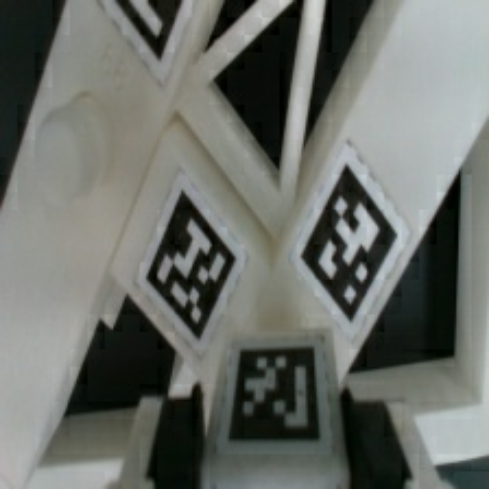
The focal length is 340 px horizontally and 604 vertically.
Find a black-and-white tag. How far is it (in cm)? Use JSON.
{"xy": [191, 269], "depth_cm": 10.0}
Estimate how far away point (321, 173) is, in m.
0.09
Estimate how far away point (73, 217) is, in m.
0.10
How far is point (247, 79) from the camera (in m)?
0.19
